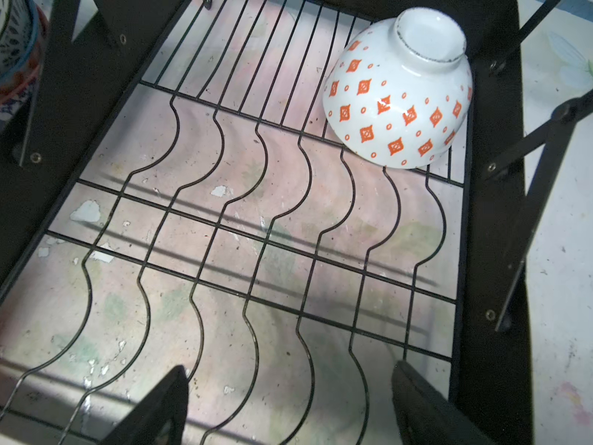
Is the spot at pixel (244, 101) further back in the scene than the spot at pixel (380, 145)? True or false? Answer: true
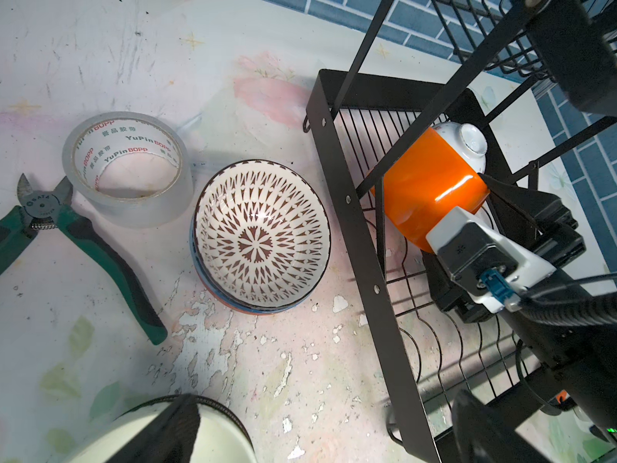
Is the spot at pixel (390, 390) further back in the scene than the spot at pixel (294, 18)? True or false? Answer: false
